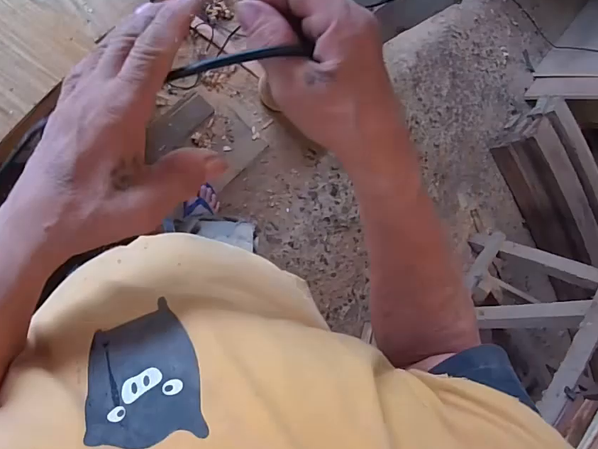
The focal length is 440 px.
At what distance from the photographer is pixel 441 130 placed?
1.707m

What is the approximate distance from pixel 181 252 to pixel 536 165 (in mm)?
1708

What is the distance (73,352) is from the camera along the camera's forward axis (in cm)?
25.1

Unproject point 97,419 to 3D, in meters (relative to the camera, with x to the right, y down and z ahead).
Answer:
(-0.105, 0.102, 0.197)

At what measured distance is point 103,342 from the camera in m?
0.252

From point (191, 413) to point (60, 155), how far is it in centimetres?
15.1

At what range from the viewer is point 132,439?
181 millimetres

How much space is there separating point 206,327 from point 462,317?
21.0 cm

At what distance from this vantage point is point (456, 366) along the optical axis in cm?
29.1

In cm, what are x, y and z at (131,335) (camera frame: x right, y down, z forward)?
(-10.4, 6.9, 25.2)

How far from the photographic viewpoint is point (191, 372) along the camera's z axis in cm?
21.4

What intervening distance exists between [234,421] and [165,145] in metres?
1.243

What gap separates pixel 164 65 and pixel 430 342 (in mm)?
278

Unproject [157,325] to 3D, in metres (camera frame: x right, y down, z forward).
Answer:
(-0.087, 0.062, 0.255)

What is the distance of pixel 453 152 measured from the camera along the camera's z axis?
1.717 meters

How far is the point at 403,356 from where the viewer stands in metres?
0.356

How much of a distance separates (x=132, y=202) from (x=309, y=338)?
0.125 metres

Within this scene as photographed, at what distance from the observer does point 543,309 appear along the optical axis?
128.0 cm
